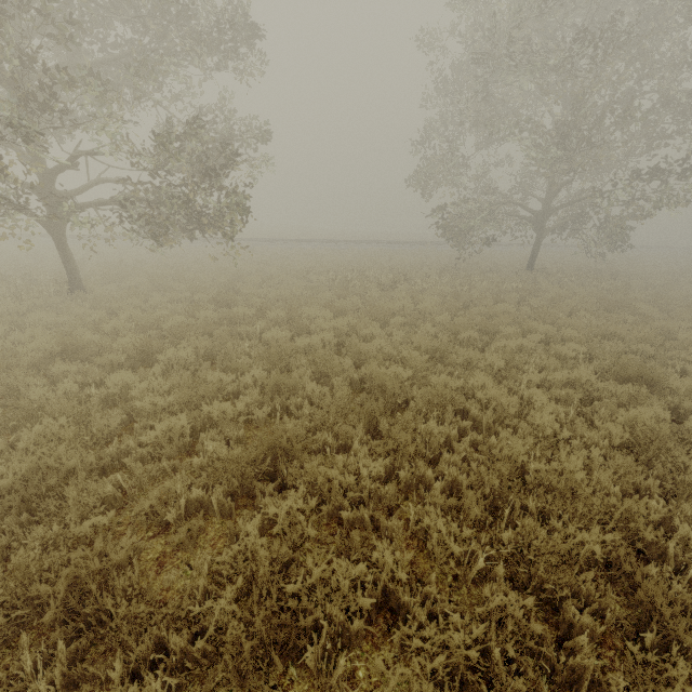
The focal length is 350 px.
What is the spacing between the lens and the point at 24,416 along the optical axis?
5453 millimetres

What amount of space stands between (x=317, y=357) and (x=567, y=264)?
80.7ft

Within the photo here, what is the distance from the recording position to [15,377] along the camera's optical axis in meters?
5.97

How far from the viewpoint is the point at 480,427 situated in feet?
19.0

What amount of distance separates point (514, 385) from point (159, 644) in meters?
6.59

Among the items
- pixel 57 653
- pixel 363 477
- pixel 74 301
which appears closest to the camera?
pixel 57 653

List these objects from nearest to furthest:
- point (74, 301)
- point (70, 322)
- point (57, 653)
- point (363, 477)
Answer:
point (57, 653)
point (363, 477)
point (70, 322)
point (74, 301)

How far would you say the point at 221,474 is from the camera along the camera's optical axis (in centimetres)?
418

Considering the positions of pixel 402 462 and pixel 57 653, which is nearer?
pixel 57 653

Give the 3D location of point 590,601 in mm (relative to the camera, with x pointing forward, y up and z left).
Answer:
(3170, -2343, -2244)

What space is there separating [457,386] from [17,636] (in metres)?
6.25

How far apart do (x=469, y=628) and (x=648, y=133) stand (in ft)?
74.9

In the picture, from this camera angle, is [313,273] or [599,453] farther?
[313,273]

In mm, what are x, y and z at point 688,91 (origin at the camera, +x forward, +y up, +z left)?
(15492, 11401, -15323)

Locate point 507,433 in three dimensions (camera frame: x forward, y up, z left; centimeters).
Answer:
(523, -132, -244)

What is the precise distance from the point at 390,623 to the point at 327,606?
2.14ft

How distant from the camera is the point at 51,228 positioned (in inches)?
450

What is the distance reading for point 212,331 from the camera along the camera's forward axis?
9109 mm

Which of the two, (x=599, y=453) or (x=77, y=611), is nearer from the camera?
(x=77, y=611)

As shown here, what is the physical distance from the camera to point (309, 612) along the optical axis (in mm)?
2854

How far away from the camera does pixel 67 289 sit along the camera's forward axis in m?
12.4

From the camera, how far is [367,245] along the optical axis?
102 ft

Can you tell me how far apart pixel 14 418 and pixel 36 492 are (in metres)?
2.03
